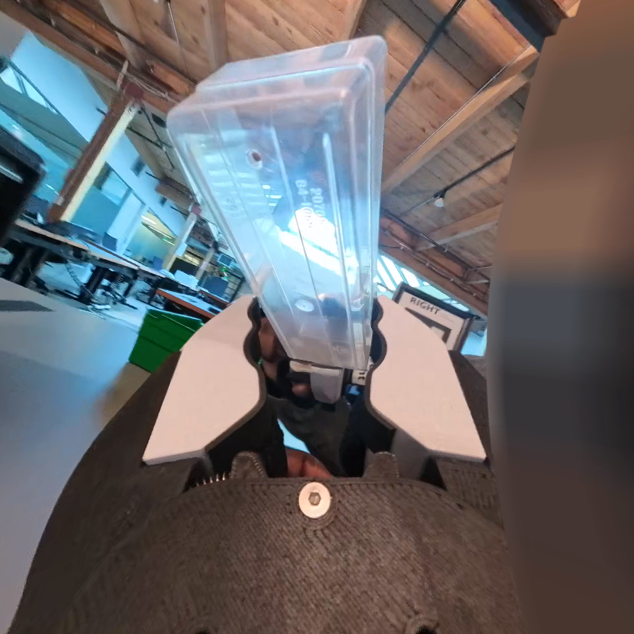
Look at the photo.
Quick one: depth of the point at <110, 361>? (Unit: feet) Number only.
1.5

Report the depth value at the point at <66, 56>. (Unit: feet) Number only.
11.8

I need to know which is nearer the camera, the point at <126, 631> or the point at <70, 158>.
point at <126, 631>

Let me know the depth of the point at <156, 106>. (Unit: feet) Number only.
12.5

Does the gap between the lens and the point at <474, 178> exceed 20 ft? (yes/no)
no

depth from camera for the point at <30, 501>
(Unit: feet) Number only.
0.6

